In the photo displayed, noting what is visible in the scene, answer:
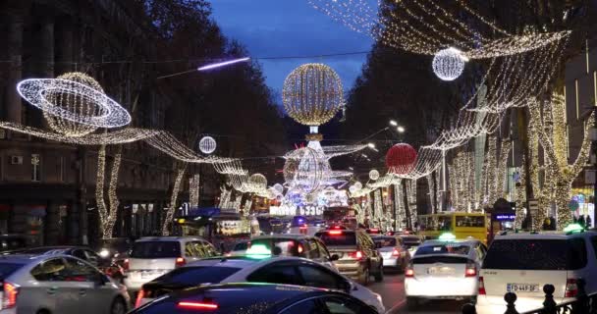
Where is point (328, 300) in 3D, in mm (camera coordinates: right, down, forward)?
(233, 1117, 6883)

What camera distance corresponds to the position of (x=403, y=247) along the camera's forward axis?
113ft

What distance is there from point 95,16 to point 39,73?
3965 mm

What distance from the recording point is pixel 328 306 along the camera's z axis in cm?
683

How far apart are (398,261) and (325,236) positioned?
6911 mm

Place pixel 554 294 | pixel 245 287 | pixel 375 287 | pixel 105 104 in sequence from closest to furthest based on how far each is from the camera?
pixel 245 287
pixel 554 294
pixel 375 287
pixel 105 104

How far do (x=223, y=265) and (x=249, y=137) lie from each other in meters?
61.5

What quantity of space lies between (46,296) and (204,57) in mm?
34565

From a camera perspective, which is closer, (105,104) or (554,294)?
(554,294)

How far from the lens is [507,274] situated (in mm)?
13289

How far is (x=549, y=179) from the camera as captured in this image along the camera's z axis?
34750 millimetres

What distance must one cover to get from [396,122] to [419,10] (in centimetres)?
2629

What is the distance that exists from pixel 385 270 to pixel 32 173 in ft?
68.2

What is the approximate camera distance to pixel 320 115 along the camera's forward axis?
4153 centimetres

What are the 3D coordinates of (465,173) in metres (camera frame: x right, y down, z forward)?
(10.29, 1.00, 54.50)

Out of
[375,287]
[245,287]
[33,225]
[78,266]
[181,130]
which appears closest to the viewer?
[245,287]

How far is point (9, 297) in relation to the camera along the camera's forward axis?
13414mm

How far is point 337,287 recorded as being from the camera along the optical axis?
12.2 meters

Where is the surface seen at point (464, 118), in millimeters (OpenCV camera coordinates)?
(9998, -2330, 53250)

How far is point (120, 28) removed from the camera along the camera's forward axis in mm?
40969

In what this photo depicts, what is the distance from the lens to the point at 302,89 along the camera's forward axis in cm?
4156

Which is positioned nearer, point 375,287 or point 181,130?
point 375,287

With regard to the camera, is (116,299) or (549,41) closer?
(116,299)
